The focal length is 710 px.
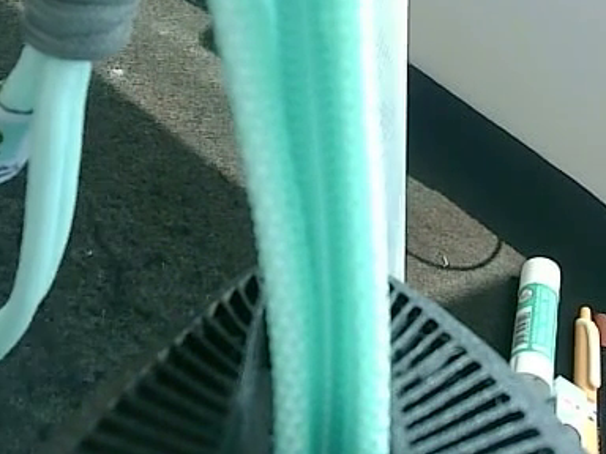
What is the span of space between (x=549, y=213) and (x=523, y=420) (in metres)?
0.357

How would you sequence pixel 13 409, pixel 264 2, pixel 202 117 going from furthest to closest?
pixel 202 117 → pixel 13 409 → pixel 264 2

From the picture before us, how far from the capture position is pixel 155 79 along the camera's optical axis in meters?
0.364

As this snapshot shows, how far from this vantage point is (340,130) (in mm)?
91

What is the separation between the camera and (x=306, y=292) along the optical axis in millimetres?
97

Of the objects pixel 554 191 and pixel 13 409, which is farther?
pixel 554 191

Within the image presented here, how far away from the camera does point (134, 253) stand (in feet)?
0.948

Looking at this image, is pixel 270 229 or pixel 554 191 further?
pixel 554 191

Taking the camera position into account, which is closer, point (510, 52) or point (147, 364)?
point (147, 364)

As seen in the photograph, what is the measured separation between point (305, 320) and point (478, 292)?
0.270 metres

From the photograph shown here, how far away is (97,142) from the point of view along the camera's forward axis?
0.320m

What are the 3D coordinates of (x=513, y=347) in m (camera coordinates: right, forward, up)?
(0.093, 0.319, -0.053)

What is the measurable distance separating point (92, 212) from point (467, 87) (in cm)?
27.5

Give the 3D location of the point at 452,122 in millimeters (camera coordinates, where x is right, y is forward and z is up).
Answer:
(96, 451, 67)

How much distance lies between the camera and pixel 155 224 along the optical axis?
0.303 meters

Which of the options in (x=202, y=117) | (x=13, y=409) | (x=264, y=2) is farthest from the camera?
(x=202, y=117)

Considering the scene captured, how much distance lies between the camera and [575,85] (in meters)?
0.441

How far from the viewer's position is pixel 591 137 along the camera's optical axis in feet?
1.485

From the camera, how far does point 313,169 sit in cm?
9.3

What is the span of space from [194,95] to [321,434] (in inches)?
11.42

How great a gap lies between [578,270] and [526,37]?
0.493ft

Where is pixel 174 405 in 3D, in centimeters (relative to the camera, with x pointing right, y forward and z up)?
(-1.6, 9.6, -2.3)
